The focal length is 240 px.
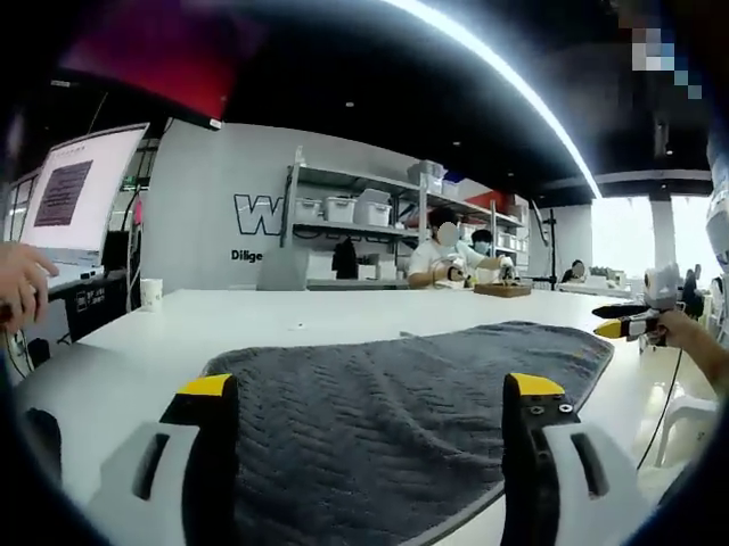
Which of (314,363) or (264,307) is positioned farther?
(264,307)

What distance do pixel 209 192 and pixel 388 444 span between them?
3.22 m

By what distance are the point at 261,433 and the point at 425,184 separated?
3.28m

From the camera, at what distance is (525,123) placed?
8.099ft

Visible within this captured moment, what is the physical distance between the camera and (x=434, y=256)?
73.95 inches

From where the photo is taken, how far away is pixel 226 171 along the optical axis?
254.4cm

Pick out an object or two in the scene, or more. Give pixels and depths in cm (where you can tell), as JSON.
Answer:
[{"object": "monitor", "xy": [85, 188]}, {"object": "white table", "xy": [285, 314]}, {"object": "paper cup", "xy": [149, 294]}, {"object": "grey quilted towel", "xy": [399, 410], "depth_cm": 21.5}]

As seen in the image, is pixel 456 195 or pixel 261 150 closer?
pixel 261 150

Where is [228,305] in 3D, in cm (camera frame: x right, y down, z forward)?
(-44.9, 10.7, 67.6)

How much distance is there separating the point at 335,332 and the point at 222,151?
10.570 ft

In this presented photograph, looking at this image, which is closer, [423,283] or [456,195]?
[423,283]

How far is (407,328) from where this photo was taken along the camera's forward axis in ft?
1.84

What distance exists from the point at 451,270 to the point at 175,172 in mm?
3243

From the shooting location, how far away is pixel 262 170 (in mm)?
2783

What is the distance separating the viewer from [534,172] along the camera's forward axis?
12.479ft

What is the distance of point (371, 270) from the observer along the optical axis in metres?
3.17

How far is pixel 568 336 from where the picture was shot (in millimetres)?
406

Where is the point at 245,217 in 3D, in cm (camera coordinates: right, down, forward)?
(-157.4, -69.8, 275.3)
